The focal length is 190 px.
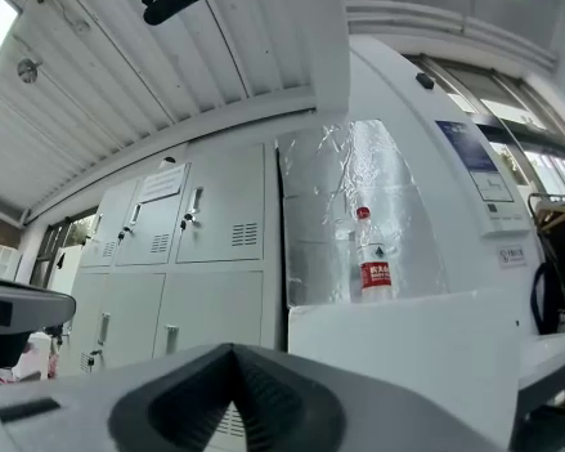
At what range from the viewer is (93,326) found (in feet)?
1.35

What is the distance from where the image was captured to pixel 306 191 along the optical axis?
24.62 inches

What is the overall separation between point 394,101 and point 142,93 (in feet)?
6.68

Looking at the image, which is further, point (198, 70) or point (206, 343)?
point (198, 70)

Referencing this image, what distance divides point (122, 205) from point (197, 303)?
61.2cm

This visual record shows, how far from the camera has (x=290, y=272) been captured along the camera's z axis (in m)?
0.51

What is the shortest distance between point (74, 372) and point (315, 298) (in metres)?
0.91

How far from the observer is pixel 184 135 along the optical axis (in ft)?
4.93

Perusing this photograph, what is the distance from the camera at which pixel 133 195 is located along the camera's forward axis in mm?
679

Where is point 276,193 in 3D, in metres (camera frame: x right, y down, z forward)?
(-0.016, -0.090, 0.543)

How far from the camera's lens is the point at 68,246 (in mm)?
1769

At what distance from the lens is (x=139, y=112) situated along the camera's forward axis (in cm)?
136.1

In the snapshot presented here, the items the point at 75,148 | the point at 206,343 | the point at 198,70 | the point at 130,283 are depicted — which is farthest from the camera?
the point at 75,148

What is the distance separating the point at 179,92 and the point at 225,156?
49.33 inches

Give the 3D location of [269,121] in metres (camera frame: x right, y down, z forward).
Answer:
(-0.076, -0.834, 1.489)

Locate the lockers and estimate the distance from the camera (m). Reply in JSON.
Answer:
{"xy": [209, 256], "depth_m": 0.480}

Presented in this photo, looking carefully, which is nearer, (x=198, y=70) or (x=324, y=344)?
(x=324, y=344)

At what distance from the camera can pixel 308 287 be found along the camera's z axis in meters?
0.49

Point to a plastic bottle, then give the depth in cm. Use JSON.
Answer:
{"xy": [375, 259], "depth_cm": 40.4}
